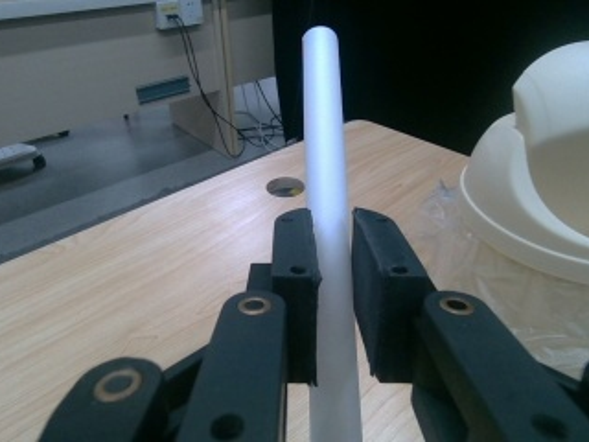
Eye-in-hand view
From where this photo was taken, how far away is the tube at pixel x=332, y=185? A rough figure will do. 107 millimeters
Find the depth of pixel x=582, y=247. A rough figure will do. 202 millimeters
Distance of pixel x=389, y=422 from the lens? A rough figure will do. 268 millimeters
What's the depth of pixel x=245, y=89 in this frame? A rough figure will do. 1812 millimeters
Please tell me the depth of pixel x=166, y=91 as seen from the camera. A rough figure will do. 1443 millimeters
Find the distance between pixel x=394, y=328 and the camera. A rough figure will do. 79 millimeters
